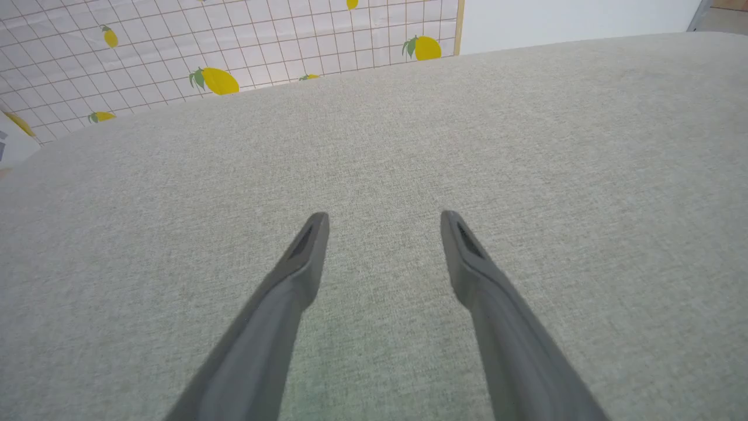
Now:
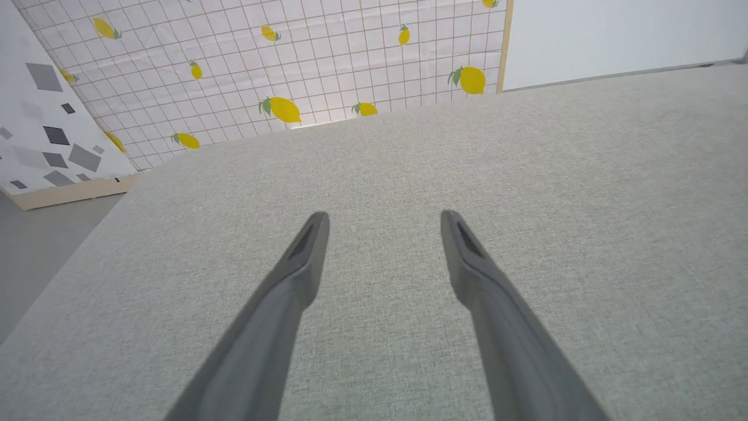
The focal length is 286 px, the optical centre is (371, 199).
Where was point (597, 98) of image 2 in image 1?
[552, 58]
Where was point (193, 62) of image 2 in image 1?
[105, 26]
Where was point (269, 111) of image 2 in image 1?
[202, 84]
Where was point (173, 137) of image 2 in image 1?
[90, 116]
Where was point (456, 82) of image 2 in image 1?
[410, 53]
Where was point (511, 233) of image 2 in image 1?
[455, 208]
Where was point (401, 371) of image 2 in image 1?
[303, 405]
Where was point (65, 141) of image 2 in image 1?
out of view
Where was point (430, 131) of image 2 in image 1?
[369, 93]
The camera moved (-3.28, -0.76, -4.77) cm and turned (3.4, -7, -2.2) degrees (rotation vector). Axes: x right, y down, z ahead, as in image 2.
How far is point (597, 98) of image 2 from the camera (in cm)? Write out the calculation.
Match in image 1: (552, 58)
Lens distortion: small
Corrected for the turn = (552, 58) rotated by (-3.4, 7, 2.2) degrees = (605, 75)
Parallax in y = 75 - 98 = -23 px
Pixels from centre = 75 - 199 = -124 px
Depth = (focal length * move down - pixels from centre * move ahead) / parallax = (286 * (-0.76) - (-124) * (-4.77)) / (-23) = (-217.36 - 591.48) / (-23) = -808.84 / (-23) = 35.2 cm
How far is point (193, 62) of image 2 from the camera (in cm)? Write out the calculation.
Match in image 1: (105, 26)
Lens distortion: too large to triangulate
Depth by eye ≈ 78.4 cm
